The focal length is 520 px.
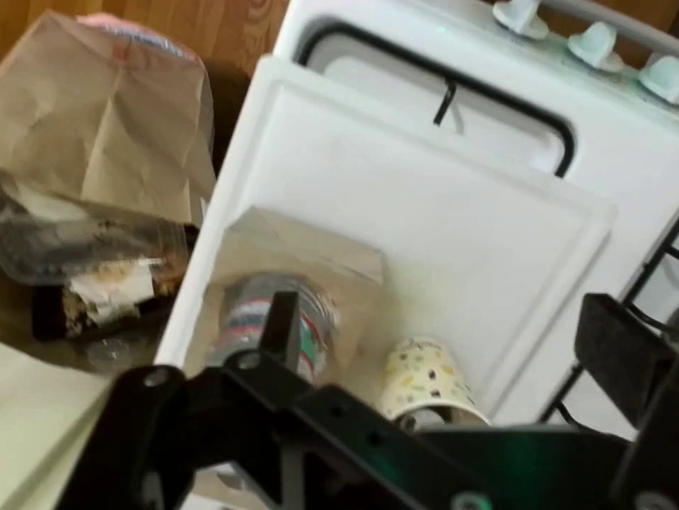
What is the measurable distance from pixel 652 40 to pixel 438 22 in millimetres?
261

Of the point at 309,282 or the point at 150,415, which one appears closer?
the point at 150,415

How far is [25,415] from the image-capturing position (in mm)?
669

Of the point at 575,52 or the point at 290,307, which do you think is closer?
the point at 290,307

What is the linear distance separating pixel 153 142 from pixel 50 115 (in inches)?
4.22

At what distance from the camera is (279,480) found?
10.2cm

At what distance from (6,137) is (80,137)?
6.5 centimetres

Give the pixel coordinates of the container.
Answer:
(424, 418)

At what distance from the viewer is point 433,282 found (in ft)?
1.344

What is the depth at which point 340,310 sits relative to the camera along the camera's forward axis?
342mm

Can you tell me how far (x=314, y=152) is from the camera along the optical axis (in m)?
0.384

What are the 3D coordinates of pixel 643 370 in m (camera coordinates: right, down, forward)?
(0.074, 0.028, 0.127)

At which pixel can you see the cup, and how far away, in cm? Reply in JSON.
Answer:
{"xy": [424, 372], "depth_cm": 36.6}

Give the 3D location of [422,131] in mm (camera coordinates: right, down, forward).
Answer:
(59, -88, 372)

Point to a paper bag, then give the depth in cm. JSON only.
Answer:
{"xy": [115, 142], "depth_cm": 55.6}

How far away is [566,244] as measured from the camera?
395 mm

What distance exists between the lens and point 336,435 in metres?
0.085

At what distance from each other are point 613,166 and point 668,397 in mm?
361

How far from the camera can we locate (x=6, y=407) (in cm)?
67.4
